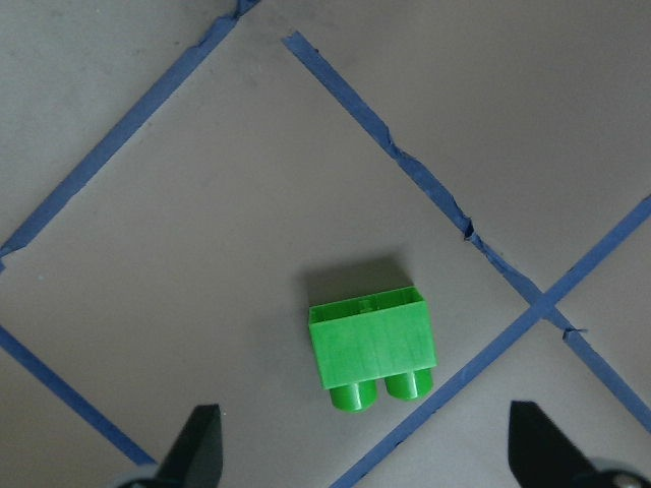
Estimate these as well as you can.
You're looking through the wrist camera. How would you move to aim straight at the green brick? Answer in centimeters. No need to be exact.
Right: 1 cm and up: 0 cm
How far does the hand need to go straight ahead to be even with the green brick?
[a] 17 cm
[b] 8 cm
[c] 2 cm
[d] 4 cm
[b] 8 cm
